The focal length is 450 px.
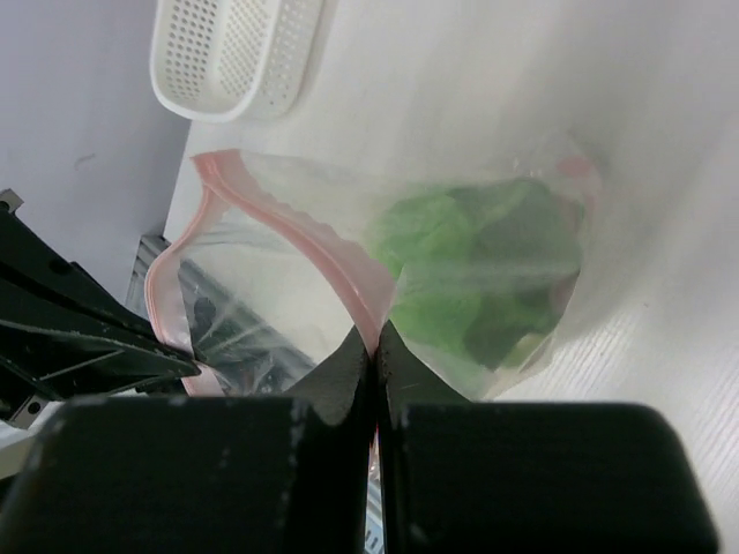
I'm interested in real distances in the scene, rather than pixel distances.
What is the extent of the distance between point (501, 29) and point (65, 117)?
0.576m

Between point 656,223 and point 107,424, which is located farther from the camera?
point 656,223

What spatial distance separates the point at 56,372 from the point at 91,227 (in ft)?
1.893

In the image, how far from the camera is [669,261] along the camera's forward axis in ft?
1.182

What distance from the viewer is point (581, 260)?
39.3 centimetres

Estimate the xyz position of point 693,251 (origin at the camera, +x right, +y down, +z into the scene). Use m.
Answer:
(0.254, -0.012, 0.351)

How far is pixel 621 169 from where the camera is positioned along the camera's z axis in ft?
1.235

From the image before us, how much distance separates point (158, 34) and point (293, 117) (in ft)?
0.707

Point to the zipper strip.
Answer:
(335, 260)

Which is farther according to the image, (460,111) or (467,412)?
(460,111)

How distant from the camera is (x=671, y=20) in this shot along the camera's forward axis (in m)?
0.357

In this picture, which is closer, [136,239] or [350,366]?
[350,366]

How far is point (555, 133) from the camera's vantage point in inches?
15.92

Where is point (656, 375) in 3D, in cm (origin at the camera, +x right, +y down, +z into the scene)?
(23.5, 9.2, 36.7)

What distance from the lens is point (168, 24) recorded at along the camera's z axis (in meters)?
0.596

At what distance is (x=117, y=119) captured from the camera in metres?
0.656

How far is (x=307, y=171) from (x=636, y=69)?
35.7 centimetres

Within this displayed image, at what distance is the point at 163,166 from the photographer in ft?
2.448
